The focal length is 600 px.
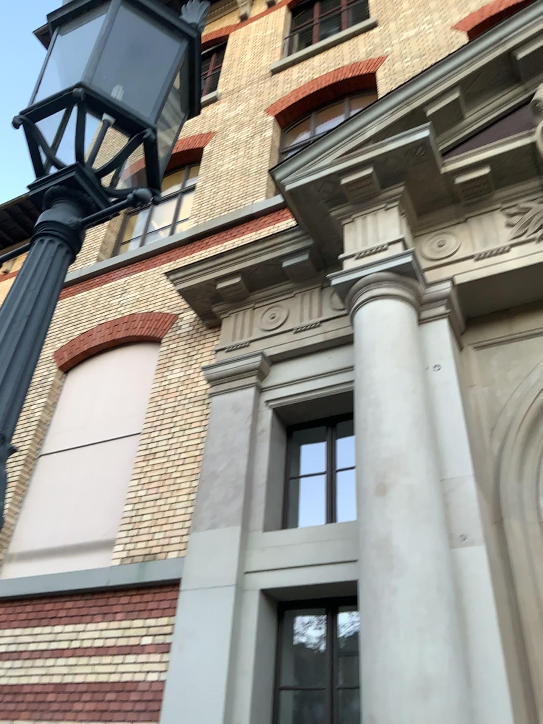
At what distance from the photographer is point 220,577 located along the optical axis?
489 centimetres

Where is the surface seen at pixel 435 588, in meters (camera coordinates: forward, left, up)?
(3.50, -0.96, -1.35)

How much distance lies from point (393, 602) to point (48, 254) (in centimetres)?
282

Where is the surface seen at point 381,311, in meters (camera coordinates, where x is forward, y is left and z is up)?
(4.89, -0.90, 0.35)

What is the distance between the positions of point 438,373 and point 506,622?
69.8 inches

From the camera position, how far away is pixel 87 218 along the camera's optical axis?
66.1 inches

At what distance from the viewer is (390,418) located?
13.8 feet

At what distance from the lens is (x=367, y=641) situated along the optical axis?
3400 mm

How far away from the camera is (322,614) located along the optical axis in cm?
475

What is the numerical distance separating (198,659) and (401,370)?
8.70 ft

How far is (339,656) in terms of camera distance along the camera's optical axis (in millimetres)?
4590

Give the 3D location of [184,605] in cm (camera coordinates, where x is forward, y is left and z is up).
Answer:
(479, 69, -199)

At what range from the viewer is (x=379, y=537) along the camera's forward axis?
12.1 ft

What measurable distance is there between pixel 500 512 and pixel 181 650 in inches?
102

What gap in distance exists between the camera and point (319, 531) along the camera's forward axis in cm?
484

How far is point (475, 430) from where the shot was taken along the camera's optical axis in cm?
483
